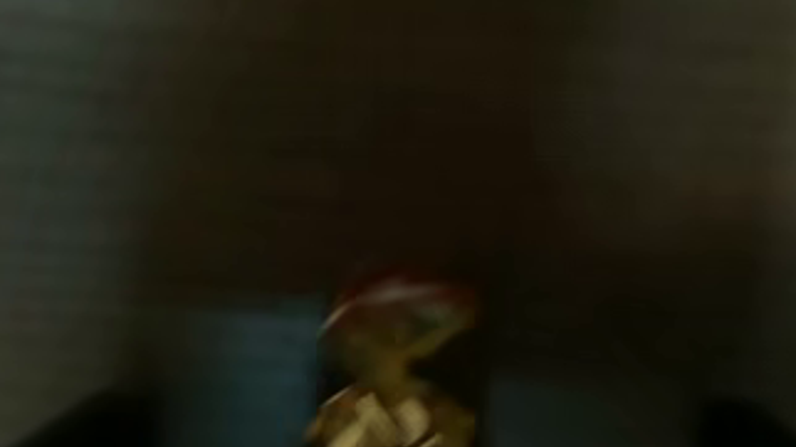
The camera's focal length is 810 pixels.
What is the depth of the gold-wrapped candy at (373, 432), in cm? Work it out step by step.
Physical size: about 1.8 cm
Endpoints: (307, 438), (477, 423)
Size in pixels = sqrt((477 - 307)^2 + (438 - 423)^2) = 171 px
Depth = focal length * physical size / size in pixels = 810 * 1.8 / 171 = 8.5 cm
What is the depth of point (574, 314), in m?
0.098
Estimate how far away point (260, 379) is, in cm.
10.0
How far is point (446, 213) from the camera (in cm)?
9.4
